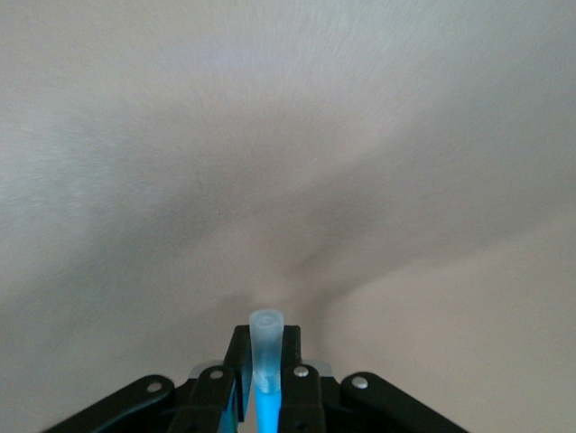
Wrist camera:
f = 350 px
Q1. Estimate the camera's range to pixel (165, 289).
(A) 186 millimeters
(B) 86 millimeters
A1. A

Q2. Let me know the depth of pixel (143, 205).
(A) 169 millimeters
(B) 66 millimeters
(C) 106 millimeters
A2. A

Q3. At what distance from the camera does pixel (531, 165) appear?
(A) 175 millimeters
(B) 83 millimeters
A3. A

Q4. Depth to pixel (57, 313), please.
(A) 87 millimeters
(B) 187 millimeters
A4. B

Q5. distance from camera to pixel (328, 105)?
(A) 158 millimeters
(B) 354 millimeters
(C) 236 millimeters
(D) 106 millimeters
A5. A

